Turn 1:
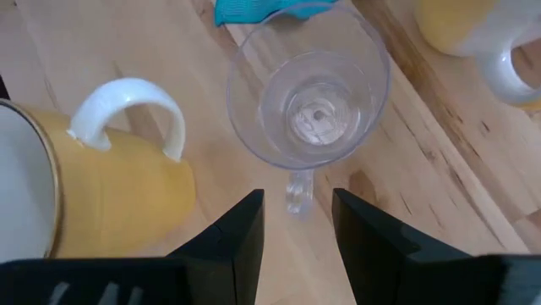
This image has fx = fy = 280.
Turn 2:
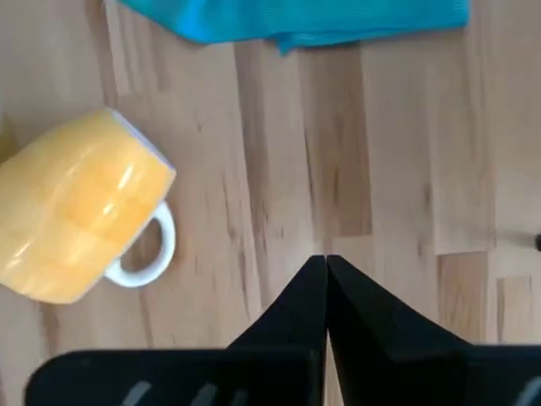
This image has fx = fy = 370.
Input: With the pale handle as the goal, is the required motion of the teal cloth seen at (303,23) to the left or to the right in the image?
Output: left
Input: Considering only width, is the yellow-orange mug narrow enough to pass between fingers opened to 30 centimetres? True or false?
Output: true
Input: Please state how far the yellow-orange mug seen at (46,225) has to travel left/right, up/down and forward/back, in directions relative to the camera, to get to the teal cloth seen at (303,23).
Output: right 13.8 centimetres / up 12.9 centimetres / forward 4.5 centimetres
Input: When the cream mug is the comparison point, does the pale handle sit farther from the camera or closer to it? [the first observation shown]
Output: farther
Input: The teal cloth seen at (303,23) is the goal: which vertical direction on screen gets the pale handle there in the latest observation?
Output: up
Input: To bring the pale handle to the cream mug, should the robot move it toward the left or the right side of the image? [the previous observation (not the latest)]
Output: left
